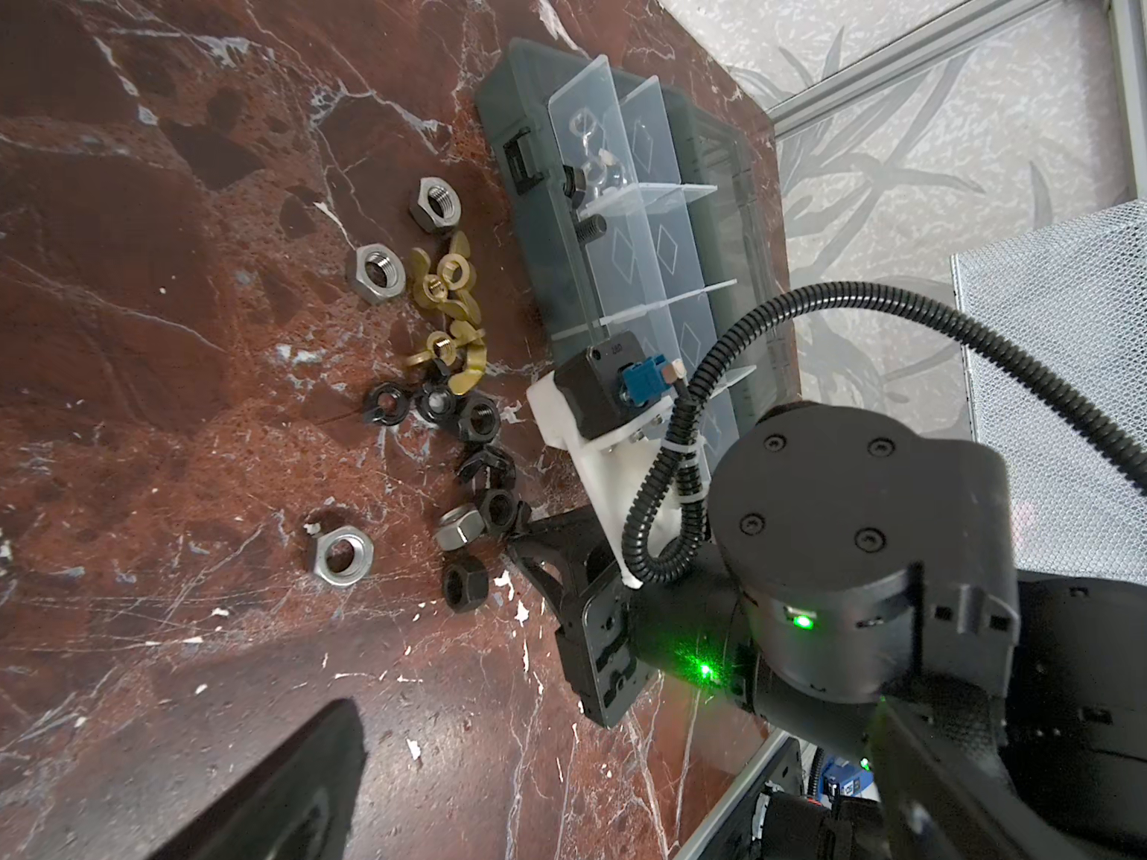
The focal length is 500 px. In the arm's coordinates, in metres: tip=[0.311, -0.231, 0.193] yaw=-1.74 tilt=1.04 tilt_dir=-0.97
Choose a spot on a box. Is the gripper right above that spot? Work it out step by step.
Box: pixel (529, 153)
Going straight down, the gripper lands at: (275, 631)
Error right in the image ≈ 0.089 m
Error up in the image ≈ 0.238 m
Image right, in the arm's axes = (cos(yaw), sin(yaw)) = (cos(-1.74), sin(-1.74)) = (-0.168, -0.986)
Image up, in the arm's axes = (-sin(yaw), cos(yaw)) = (0.986, -0.168)
Move = error right × image right + error up × image up = 0.089 × (-0.168, -0.986) + 0.238 × (0.986, -0.168) = (0.220, -0.128) m
New position = tip + move = (0.311, -0.231) + (0.220, -0.128) = (0.531, -0.359) m
Distance to move = √(0.220² + (-0.128)²) = 0.255 m
Lined up (within 0.02 m)? 0.255 ≥ 0.02, so no
